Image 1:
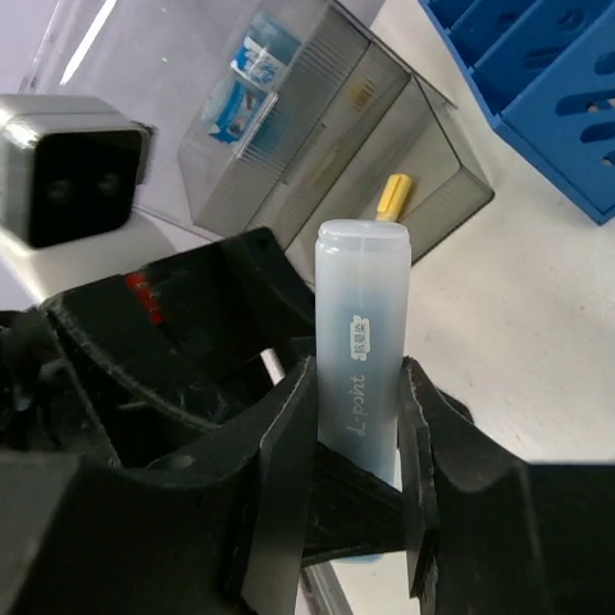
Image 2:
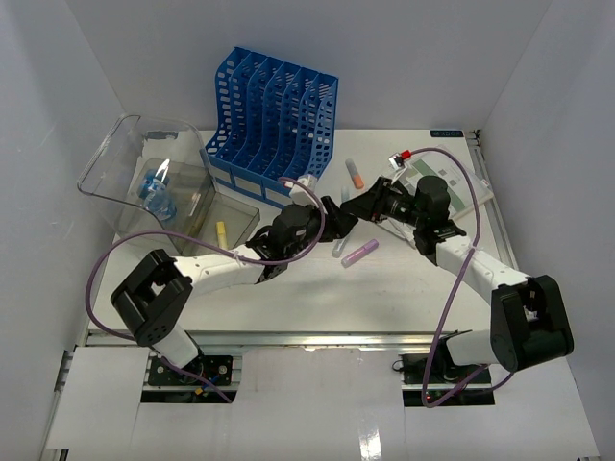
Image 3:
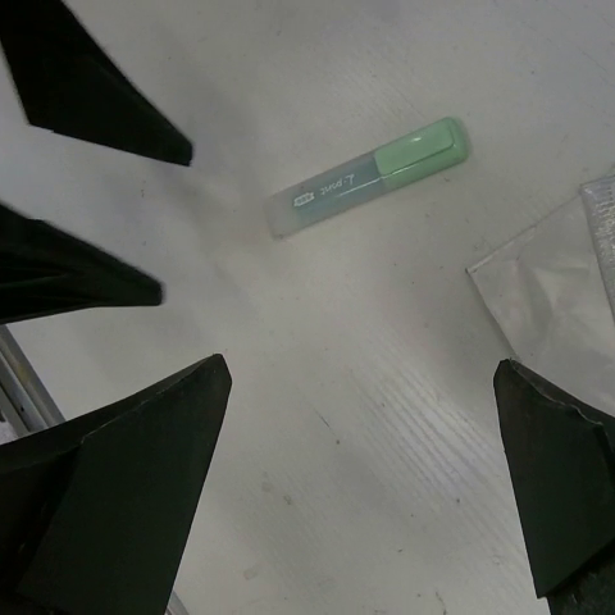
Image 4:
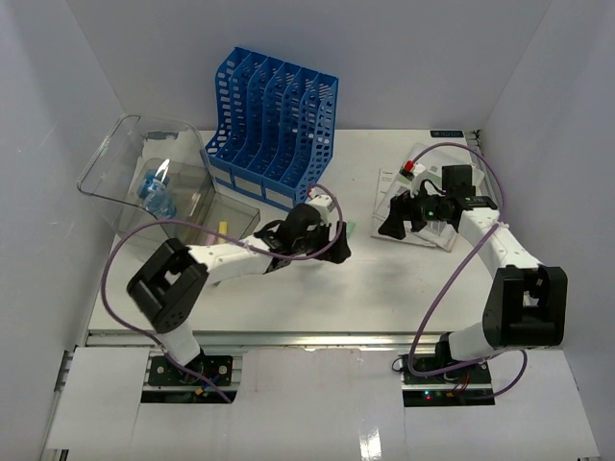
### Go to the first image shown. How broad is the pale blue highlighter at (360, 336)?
0.9 inches

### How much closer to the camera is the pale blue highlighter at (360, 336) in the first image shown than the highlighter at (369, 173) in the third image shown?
5.6 inches

